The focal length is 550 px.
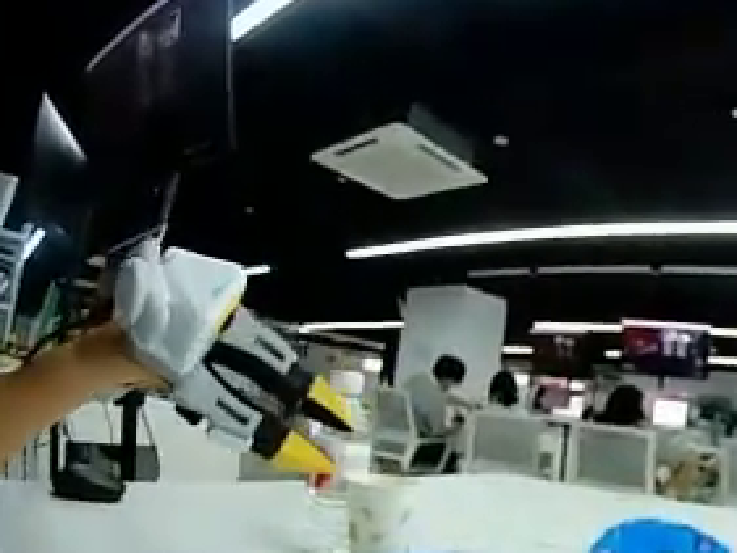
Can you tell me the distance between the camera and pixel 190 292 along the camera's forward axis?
32.8cm

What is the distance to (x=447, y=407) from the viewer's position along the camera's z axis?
3.426 metres

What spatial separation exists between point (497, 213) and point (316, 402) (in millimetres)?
4404

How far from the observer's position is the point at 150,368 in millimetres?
351

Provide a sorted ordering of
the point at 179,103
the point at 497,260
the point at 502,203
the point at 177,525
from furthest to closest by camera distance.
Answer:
the point at 497,260 → the point at 502,203 → the point at 179,103 → the point at 177,525

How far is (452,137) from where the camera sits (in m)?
3.637

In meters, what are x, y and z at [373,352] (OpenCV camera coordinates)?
(0.050, 0.713, 5.269)

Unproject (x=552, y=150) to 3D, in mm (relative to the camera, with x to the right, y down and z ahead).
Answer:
(1207, -906, 3659)

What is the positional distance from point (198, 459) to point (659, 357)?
10.054ft

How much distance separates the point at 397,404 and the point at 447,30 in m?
2.353

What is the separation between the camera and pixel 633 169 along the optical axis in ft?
11.669

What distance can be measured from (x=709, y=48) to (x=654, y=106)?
0.616 m

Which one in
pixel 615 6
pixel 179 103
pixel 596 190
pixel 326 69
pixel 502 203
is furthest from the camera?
pixel 502 203

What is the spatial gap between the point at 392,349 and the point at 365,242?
1062 millimetres

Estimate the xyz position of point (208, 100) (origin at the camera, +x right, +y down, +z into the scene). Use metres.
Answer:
(-0.294, -0.309, 0.914)

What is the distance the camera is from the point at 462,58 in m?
3.048

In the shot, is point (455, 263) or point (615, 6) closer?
point (615, 6)

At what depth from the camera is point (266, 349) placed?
1.369 feet

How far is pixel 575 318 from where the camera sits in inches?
190.46

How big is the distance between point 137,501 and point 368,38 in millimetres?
2944

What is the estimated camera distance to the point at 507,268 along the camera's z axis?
505.1 cm

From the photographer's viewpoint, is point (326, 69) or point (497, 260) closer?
point (326, 69)

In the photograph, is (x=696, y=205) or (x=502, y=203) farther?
(x=502, y=203)
